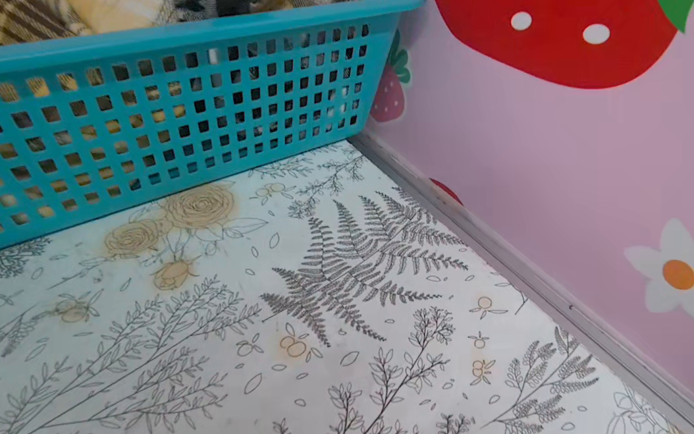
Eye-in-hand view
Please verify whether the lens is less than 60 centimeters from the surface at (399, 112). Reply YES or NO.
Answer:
YES
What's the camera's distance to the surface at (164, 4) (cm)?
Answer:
approximately 26.2 centimeters
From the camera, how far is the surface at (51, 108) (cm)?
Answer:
approximately 24.3 centimeters
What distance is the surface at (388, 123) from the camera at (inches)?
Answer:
approximately 16.3 inches
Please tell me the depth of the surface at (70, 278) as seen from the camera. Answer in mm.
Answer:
approximately 268 millimeters
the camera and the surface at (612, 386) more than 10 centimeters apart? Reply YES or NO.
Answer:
YES
